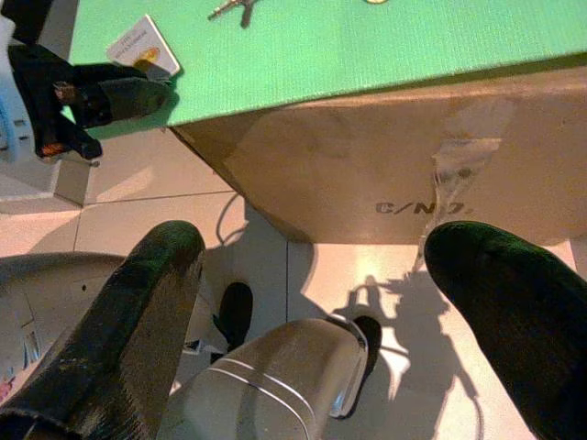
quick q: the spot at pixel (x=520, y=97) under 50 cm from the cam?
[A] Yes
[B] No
[A]
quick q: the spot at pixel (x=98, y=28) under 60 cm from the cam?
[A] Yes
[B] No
[A]
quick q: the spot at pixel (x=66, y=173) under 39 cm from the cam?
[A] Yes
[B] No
[B]
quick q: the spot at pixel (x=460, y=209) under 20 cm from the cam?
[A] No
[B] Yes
[A]
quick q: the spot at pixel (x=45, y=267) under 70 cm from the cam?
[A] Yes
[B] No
[A]
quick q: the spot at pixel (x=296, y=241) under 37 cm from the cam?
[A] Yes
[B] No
[B]
